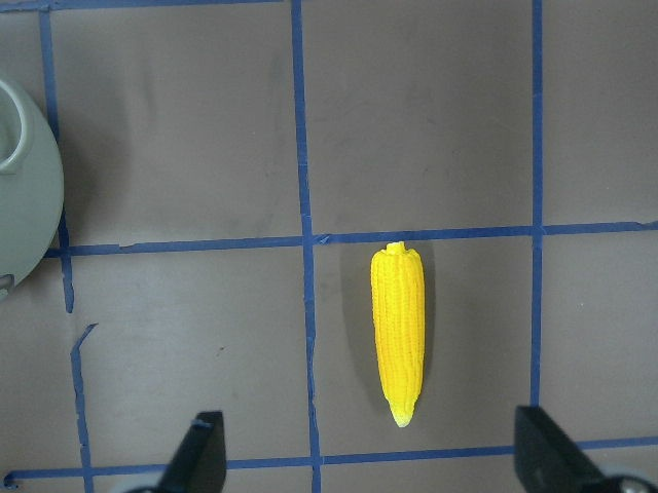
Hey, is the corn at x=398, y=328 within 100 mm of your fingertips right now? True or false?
false
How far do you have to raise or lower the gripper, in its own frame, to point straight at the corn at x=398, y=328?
down by 49 mm
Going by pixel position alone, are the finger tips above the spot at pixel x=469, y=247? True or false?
false
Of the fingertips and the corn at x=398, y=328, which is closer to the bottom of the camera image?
the fingertips
